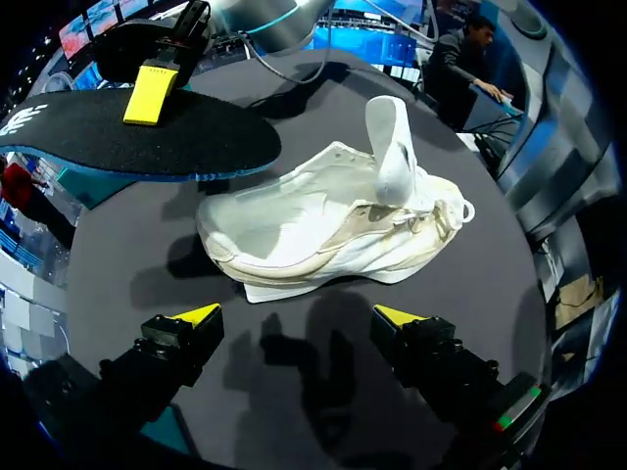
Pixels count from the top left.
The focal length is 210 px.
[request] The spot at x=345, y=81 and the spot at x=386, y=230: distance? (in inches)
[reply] 19.4
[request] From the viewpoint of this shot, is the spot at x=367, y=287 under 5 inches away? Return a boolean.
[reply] False
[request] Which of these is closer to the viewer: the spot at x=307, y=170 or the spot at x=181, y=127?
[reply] spot at x=181, y=127
